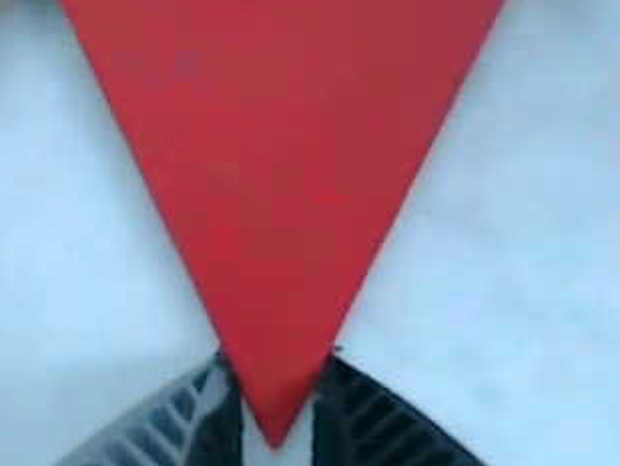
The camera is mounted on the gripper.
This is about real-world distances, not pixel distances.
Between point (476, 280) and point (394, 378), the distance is 18 mm.
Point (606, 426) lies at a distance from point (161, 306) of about 63 mm.
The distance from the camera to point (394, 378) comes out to 125 mm.
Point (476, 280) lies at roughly 120 mm from the camera.
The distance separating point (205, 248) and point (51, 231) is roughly 22 mm.
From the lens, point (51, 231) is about 123 mm away.
